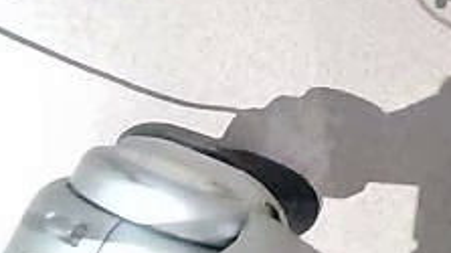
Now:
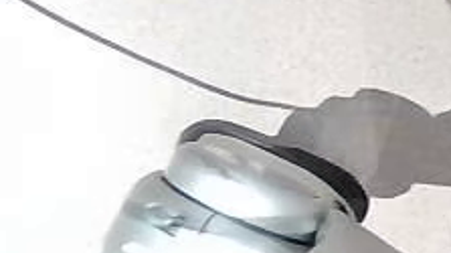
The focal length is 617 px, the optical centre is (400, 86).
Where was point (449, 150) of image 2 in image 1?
[402, 148]
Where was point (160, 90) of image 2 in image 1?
[93, 93]
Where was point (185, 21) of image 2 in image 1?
[120, 20]
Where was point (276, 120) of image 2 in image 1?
[221, 121]
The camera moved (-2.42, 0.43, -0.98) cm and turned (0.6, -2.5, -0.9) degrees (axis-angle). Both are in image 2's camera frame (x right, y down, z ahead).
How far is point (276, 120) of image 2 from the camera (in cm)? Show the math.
Match in image 1: (221, 121)
Lens distortion: small
Without the rotation = (221, 121) rotated by (-0.6, 2.5, 0.9) degrees = (249, 124)
Parallax in x = 249 - 276 = -27 px
Pixels from centre = 249 - 400 = -151 px
Depth = (focal length * move right - pixels from centre * move ahead) / parallax = (617 * (-2.42) - (-151) * (-0.98)) / (-27) = (-1493.14 - 147.98) / (-27) = -1641.12 / (-27) = 60.8 cm
